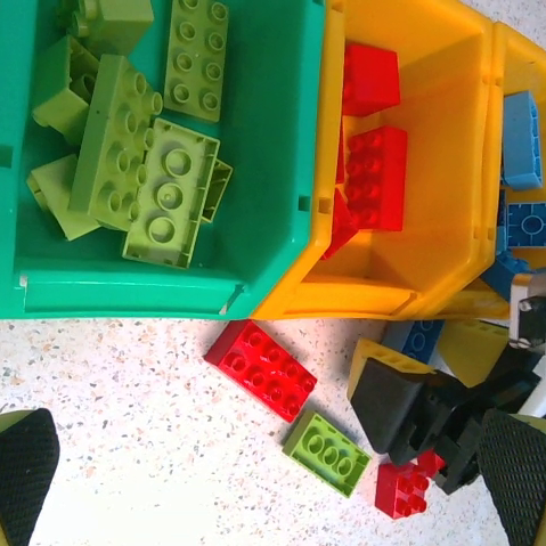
On the wrist cam picture, the green rectangular plastic bin seen at (0,228) is away from where the fingers aim, vertically, by 2.2 cm up.
The along-axis distance from the fingertips to the green rectangular plastic bin seen at (0,228) works out to 6.1 cm.
The left-right offset of the green rectangular plastic bin seen at (0,228) with respect to the end effector is 8.5 cm left.
